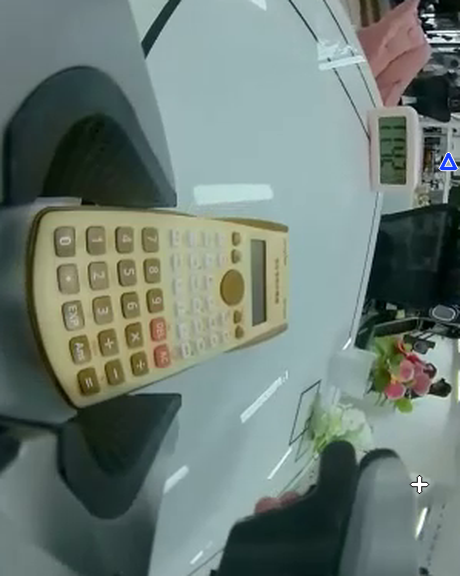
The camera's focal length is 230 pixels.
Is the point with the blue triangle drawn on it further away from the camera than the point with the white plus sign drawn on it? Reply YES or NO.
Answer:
NO
